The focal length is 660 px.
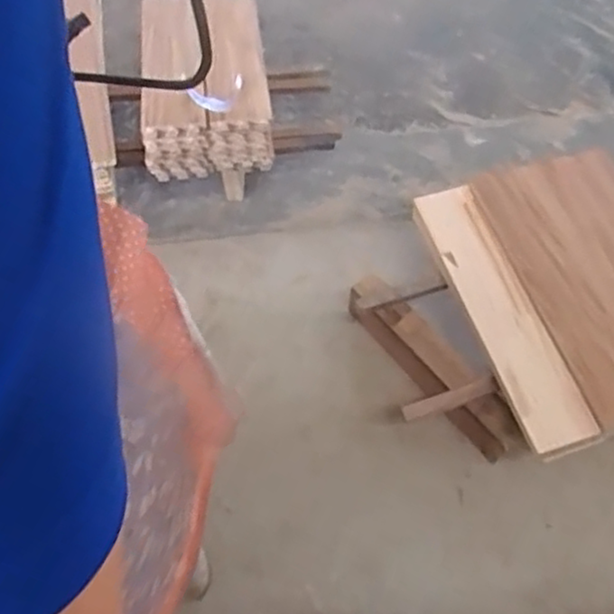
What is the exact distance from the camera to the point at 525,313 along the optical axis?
119.9 centimetres

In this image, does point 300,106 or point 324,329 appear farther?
point 300,106

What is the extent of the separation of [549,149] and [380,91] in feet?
1.40

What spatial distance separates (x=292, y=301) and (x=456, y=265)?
1.173ft

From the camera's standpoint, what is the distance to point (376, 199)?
1478mm

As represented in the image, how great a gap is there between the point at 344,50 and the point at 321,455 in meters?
1.01

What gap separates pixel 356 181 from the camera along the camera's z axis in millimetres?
1504

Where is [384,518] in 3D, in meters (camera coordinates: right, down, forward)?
(0.141, 0.388, 1.217)

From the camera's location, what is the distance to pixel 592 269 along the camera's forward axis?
1.24 m

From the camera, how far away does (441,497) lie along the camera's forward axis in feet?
4.03

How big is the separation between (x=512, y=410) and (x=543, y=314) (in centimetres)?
19.4

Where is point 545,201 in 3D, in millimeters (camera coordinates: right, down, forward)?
(467, -206, 1297)

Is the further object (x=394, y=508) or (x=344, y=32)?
(x=344, y=32)

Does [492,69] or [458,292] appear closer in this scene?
[458,292]

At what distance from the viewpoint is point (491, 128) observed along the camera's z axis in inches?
62.16

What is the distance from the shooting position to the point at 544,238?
49.76 inches

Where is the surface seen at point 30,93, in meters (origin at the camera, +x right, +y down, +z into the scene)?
(-0.054, -0.042, 0.130)

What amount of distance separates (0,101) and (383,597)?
1169 millimetres

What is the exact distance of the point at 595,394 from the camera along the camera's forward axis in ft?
3.71

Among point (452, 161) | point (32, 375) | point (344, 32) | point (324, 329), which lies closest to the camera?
point (32, 375)

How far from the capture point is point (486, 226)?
4.169 feet

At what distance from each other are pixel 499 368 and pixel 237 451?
51.5 cm

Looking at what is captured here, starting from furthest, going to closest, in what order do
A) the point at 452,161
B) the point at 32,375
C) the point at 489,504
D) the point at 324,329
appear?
the point at 452,161, the point at 324,329, the point at 489,504, the point at 32,375
